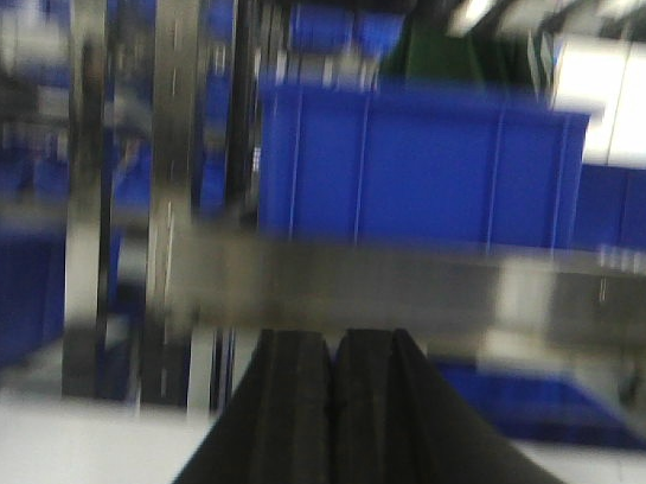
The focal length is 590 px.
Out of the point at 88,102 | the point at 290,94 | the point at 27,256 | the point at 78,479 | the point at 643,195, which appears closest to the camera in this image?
the point at 78,479

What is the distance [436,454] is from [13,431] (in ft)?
1.738

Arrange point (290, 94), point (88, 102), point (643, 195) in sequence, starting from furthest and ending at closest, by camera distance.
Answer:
point (643, 195) > point (88, 102) > point (290, 94)

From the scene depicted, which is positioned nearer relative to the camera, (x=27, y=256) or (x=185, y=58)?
(x=185, y=58)

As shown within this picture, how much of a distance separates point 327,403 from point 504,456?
0.090 feet

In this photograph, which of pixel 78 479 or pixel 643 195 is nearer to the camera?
pixel 78 479

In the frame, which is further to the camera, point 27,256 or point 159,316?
point 27,256

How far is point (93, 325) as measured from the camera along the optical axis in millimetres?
698

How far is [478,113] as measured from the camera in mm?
570

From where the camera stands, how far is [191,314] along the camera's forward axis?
1.926 ft

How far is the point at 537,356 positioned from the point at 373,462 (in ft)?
1.857

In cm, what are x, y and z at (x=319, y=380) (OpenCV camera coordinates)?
(-0.1, 2.3, 9.7)

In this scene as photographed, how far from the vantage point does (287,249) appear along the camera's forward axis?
1.870ft

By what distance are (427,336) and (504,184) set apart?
6.69 inches

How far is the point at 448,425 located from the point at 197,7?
0.643 m

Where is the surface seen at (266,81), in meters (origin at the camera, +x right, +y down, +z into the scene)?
(-0.055, -0.156, 0.564)

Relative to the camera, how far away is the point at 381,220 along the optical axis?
0.579 metres

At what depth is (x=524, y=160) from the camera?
57.7 centimetres

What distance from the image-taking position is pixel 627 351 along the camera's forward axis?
608mm

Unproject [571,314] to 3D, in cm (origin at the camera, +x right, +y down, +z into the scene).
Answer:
(25.2, 7.4, 59.4)

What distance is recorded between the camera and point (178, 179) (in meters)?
0.685

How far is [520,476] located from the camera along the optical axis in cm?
7.1

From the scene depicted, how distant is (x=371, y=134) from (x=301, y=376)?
1.616ft
